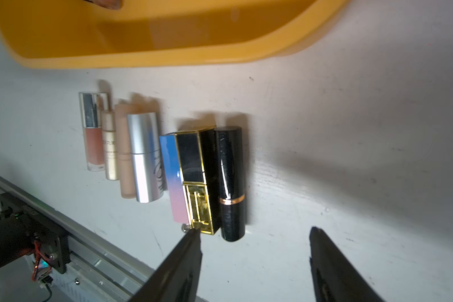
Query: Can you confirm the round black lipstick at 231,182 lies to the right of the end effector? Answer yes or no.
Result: no
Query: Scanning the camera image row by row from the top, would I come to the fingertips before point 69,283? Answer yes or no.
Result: yes
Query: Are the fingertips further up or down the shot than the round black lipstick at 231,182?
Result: down
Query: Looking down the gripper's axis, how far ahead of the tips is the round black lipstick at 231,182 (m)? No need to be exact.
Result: approximately 0.04 meters
